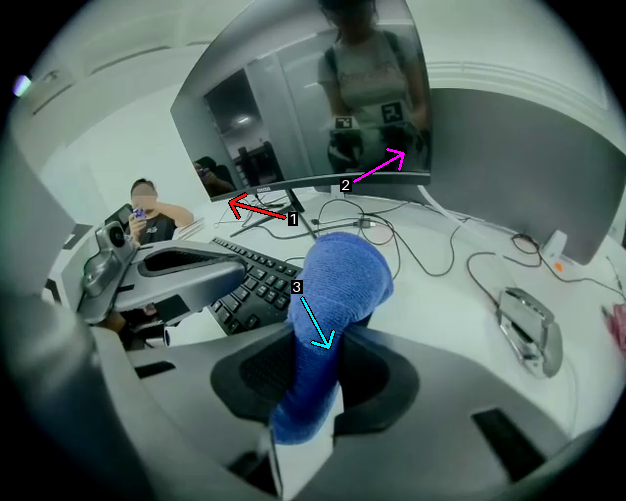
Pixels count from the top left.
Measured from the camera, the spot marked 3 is 7.9 cm away.
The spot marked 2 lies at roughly 15.4 cm from the camera.
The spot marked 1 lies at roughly 85.2 cm from the camera.
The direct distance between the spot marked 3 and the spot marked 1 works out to 102.0 cm.
